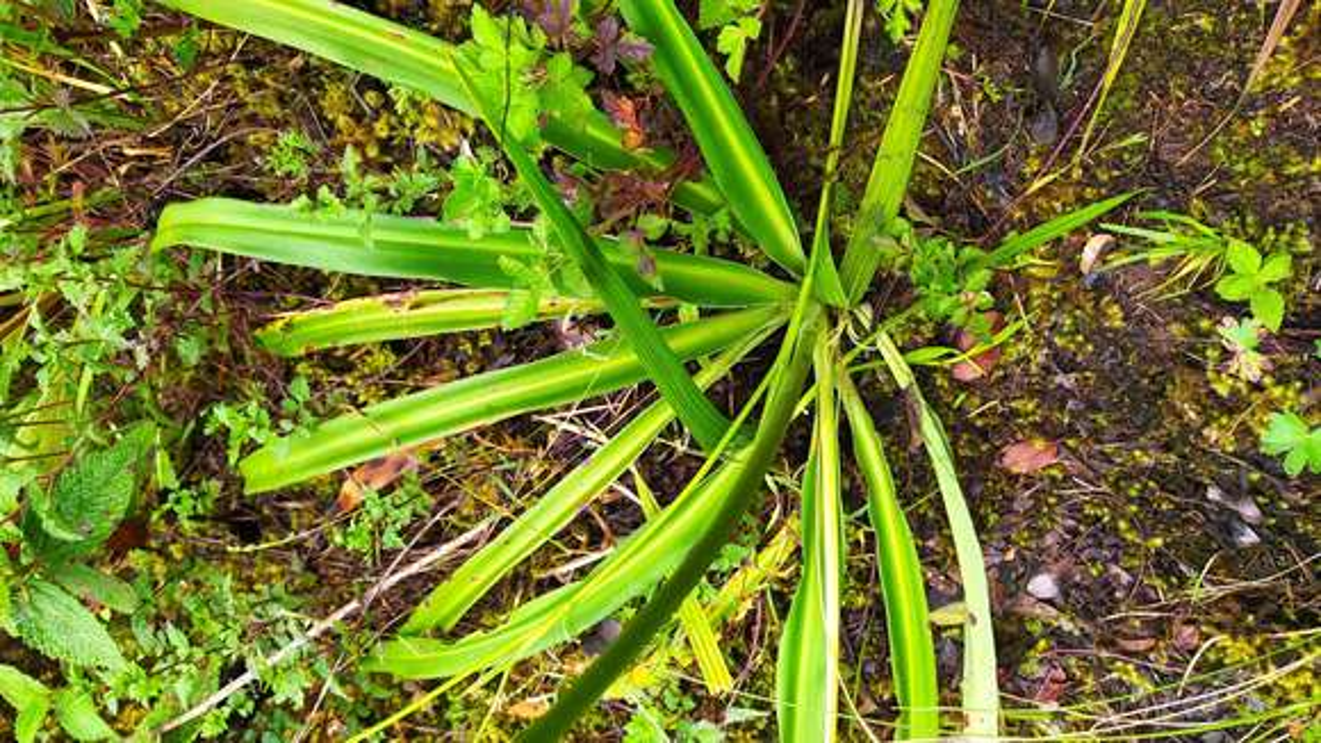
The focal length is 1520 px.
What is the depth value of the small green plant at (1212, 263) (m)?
0.83 m

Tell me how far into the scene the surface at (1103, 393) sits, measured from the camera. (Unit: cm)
85 cm

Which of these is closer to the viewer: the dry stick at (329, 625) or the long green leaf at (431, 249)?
the long green leaf

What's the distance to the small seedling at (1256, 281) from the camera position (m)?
0.80 m

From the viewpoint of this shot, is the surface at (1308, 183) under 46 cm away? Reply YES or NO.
NO

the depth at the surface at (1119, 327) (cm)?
85 cm

